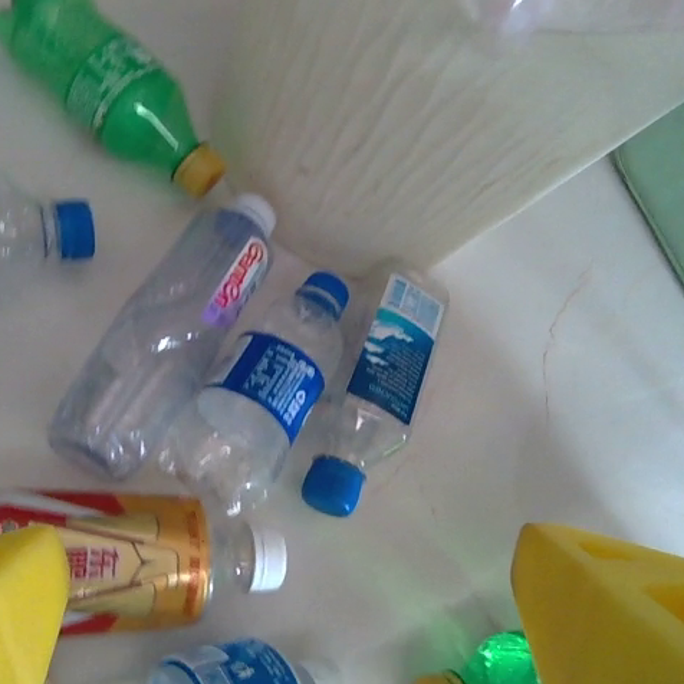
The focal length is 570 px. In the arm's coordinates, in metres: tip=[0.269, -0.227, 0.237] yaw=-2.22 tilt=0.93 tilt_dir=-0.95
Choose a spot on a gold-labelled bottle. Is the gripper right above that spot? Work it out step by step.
Gold-labelled bottle: pixel (128, 562)
Where the gripper would land: (141, 581)
Offset right in the image ≈ -0.006 m
Offset up in the image ≈ 0.007 m
Image right, in the arm's axes = (cos(yaw), sin(yaw)) = (cos(-2.22), sin(-2.22)) = (-0.605, -0.797)
Image up, in the arm's axes = (-sin(yaw), cos(yaw)) = (0.797, -0.605)
Move = offset right · image right + offset up · image up = -0.006 · (-0.605, -0.797) + 0.007 · (0.797, -0.605) = (0.009, 0.001) m
Target = tip + move = (0.269, -0.227) + (0.009, 0.001) = (0.278, -0.226) m
Distance to move = √(0.009² + 0.001²) = 0.009 m
Lined up (within 0.02 m)? 0.009 < 0.02, so yes
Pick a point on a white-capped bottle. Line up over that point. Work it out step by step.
White-capped bottle: pixel (165, 361)
Where the gripper would land: (141, 581)
Offset right in the image ≈ 0.003 m
Offset up in the image ≈ 0.100 m
Image right, in the arm's axes = (cos(yaw), sin(yaw)) = (cos(-2.22), sin(-2.22)) = (-0.605, -0.797)
Image up, in the arm's axes = (-sin(yaw), cos(yaw)) = (0.797, -0.605)
Move = offset right · image right + offset up · image up = 0.003 · (-0.605, -0.797) + 0.100 · (0.797, -0.605) = (0.078, -0.063) m
Target = tip + move = (0.269, -0.227) + (0.078, -0.063) = (0.347, -0.290) m
Distance to move = √(0.078² + (-0.063)²) = 0.100 m
Lined up already (within 0.02 m)? 0.100 ≥ 0.02, so no
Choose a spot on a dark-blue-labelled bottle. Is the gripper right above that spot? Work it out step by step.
Dark-blue-labelled bottle: pixel (267, 385)
Where the gripper would land: (141, 581)
Offset right in the image ≈ 0.052 m
Offset up in the image ≈ 0.090 m
Image right, in the arm's axes = (cos(yaw), sin(yaw)) = (cos(-2.22), sin(-2.22)) = (-0.605, -0.797)
Image up, in the arm's axes = (-sin(yaw), cos(yaw)) = (0.797, -0.605)
Move = offset right · image right + offset up · image up = 0.052 · (-0.605, -0.797) + 0.090 · (0.797, -0.605) = (0.040, -0.096) m
Target = tip + move = (0.269, -0.227) + (0.040, -0.096) = (0.309, -0.323) m
Distance to move = √(0.040² + (-0.096)²) = 0.104 m
Lined up (within 0.02 m)? 0.104 ≥ 0.02, so no
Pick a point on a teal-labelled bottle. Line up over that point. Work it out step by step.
Teal-labelled bottle: pixel (382, 377)
Where the gripper would land: (141, 581)
Offset right in the image ≈ 0.121 m
Offset up in the image ≈ 0.104 m
Image right, in the arm's axes = (cos(yaw), sin(yaw)) = (cos(-2.22), sin(-2.22)) = (-0.605, -0.797)
Image up, in the arm's axes = (-sin(yaw), cos(yaw)) = (0.797, -0.605)
Move = offset right · image right + offset up · image up = 0.121 · (-0.605, -0.797) + 0.104 · (0.797, -0.605) = (0.010, -0.159) m
Target = tip + move = (0.269, -0.227) + (0.010, -0.159) = (0.279, -0.386) m
Distance to move = √(0.010² + (-0.159)²) = 0.159 m
Lined up already (within 0.02 m)? 0.159 ≥ 0.02, so no
